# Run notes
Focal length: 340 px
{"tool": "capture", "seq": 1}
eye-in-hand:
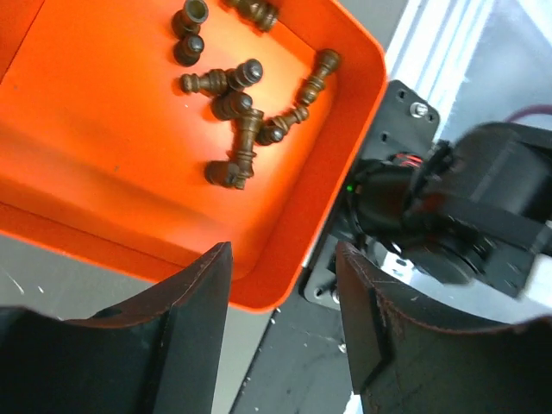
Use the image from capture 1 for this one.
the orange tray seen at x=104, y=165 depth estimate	0.202m
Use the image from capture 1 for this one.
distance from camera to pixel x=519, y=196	0.157m
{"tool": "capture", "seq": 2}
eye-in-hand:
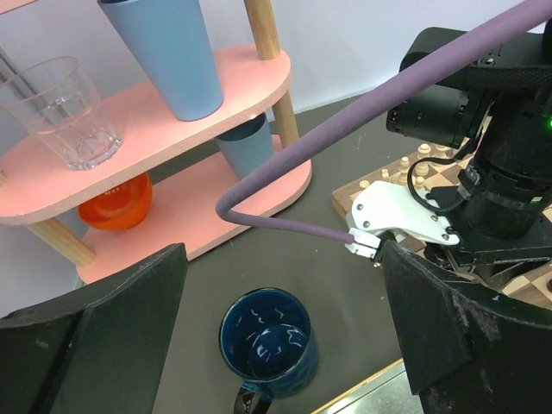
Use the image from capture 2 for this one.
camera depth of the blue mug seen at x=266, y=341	0.378m
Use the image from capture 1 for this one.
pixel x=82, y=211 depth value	0.200m
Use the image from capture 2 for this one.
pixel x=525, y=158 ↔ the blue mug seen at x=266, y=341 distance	0.301m
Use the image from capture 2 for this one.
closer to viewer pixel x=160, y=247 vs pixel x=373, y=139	Pixel x=160, y=247
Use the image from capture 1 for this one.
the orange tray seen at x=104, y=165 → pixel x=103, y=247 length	0.050m
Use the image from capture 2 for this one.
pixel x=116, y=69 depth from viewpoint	0.586m
